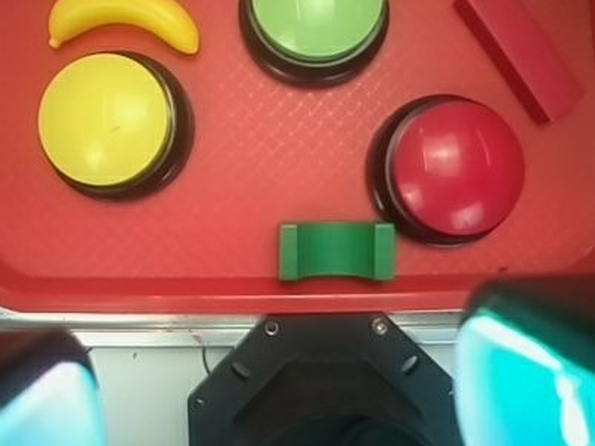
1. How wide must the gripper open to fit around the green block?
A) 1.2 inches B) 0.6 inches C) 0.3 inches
A)
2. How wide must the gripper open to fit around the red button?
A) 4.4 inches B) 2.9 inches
B)
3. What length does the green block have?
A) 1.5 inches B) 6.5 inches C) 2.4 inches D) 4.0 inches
C)
